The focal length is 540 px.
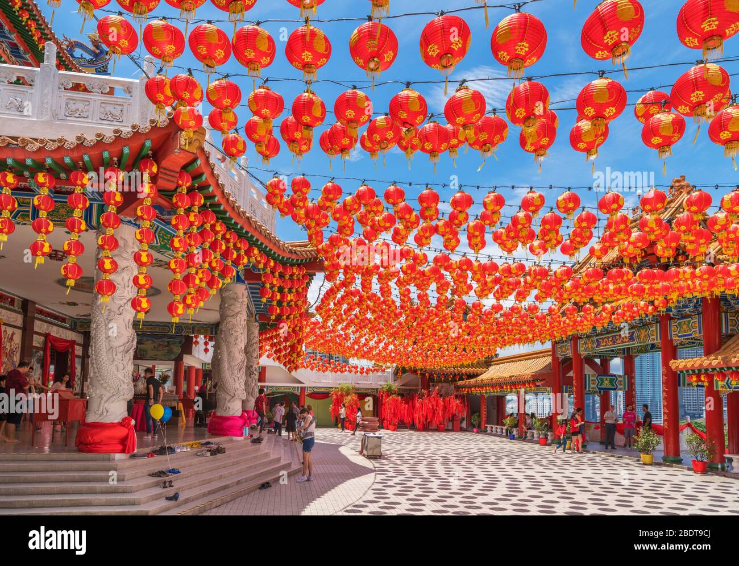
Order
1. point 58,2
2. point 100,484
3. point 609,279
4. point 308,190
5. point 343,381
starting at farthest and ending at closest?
point 343,381 > point 609,279 > point 308,190 > point 100,484 > point 58,2

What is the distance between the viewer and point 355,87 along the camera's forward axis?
516cm

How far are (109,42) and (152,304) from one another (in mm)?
12420

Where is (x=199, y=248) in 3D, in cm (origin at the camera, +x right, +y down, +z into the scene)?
(-282, -58, 891)

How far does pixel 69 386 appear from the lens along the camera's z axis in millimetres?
16484

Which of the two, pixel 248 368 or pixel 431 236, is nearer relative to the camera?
pixel 431 236

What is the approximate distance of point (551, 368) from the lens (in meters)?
22.3

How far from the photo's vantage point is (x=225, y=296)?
1180 cm

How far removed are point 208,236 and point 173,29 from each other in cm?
395

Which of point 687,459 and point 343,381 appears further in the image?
point 343,381

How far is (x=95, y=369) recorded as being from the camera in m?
7.28

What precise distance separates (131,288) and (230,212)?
1860 mm

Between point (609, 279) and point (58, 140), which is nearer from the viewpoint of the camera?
point (58, 140)

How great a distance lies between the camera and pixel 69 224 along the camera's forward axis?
247 inches

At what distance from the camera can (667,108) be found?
5.84 meters

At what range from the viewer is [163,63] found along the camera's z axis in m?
4.90

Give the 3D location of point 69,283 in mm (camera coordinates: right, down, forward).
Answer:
(-3635, 3, 6512)

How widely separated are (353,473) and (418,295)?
4385mm

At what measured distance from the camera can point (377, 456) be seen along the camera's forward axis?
15.8 meters

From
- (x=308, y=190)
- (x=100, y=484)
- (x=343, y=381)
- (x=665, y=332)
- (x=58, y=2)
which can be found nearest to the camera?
(x=58, y=2)

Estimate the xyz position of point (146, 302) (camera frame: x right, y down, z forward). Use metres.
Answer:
(-3.03, 0.26, 7.30)

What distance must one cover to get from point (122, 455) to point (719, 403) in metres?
13.3

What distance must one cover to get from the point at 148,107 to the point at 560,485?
10.2 m
